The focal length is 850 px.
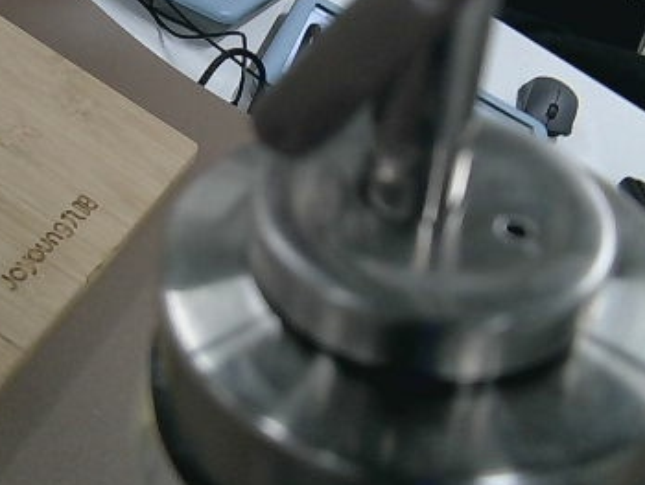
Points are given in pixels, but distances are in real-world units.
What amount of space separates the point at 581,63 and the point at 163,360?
1252mm

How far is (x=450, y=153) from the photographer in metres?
0.156

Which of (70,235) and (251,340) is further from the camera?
(70,235)

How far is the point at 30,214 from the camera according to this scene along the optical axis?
36.9cm

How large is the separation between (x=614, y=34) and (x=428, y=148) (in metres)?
1.685

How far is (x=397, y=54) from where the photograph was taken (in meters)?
0.138

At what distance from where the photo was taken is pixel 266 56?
0.748 m

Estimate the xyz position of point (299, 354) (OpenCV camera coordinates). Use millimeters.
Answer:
(-4, 20, 150)

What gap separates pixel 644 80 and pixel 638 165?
0.287m

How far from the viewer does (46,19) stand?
1.591 ft

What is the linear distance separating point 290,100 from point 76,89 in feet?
1.056

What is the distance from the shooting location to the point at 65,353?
1.154 ft

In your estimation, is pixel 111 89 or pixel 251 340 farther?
pixel 111 89

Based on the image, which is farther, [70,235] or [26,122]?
[26,122]

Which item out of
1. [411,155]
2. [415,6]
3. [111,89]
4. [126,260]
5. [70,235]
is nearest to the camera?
[415,6]

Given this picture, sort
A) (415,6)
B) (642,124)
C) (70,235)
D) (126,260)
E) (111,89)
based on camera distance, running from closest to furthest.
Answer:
(415,6), (70,235), (126,260), (111,89), (642,124)

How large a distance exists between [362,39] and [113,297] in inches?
10.71

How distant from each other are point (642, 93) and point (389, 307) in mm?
1249

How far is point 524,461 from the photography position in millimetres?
140

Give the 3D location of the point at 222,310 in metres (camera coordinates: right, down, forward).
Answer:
(-0.018, 0.012, 0.155)

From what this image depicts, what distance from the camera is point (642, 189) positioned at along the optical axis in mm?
957

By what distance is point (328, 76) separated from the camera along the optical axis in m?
0.142

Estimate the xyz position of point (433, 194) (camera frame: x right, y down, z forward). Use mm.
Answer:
(20, -9, 159)
